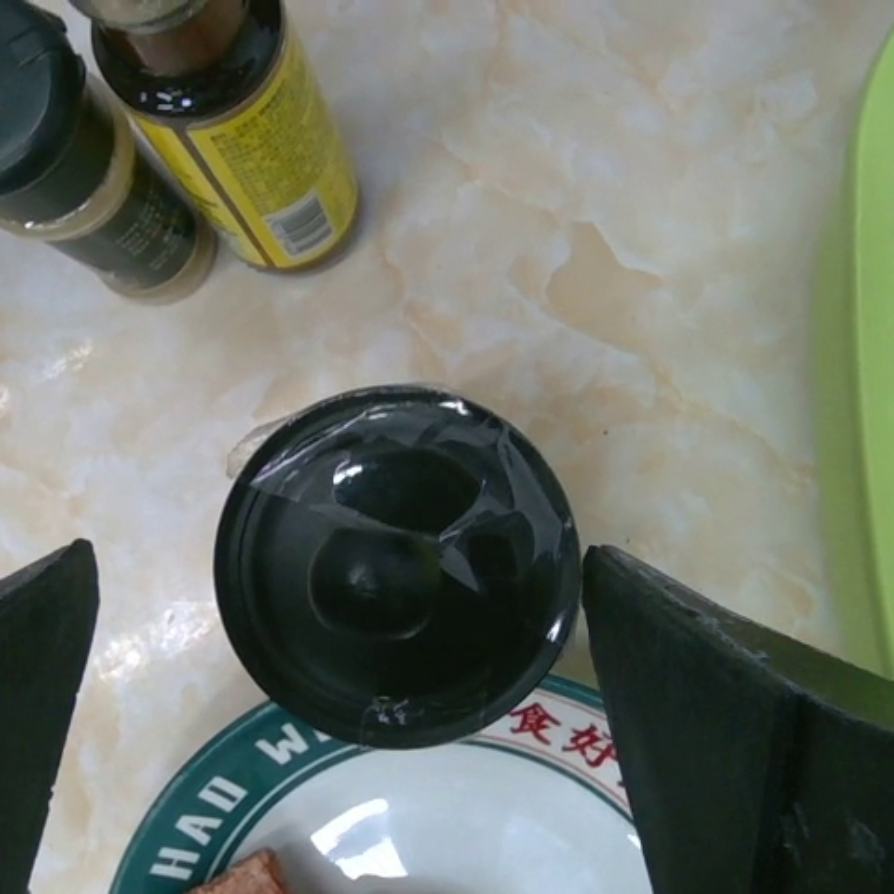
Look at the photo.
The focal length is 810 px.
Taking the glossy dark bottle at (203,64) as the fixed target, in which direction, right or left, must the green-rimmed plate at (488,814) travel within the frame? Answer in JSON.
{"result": "left"}
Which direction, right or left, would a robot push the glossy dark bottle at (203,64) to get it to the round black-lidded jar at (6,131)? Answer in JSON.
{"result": "left"}
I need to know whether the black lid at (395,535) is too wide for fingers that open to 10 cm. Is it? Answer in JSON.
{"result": false}
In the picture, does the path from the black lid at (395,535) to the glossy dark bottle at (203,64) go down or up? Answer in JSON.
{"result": "up"}
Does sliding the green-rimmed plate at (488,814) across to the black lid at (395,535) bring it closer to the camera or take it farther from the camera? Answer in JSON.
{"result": "closer"}
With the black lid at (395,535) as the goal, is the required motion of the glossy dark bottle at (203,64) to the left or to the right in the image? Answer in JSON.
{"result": "right"}
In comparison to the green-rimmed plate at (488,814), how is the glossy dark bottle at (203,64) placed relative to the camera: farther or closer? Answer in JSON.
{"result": "closer"}
